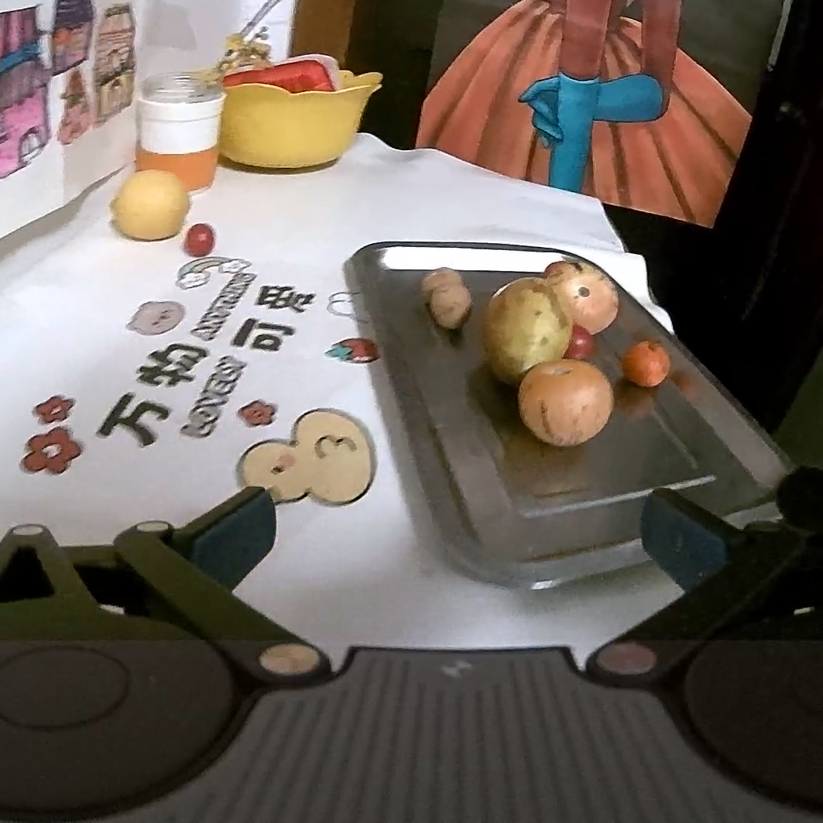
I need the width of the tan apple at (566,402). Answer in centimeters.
Maybe 4.8 cm.
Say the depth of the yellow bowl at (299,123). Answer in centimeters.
Looks like 52.7 cm.
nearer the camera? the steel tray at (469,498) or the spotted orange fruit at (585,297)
The steel tray is closest.
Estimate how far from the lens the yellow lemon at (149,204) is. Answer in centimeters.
37.6 cm.
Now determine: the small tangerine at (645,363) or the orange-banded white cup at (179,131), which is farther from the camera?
I think the orange-banded white cup.
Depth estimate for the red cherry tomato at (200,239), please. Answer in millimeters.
Looks like 387 mm.
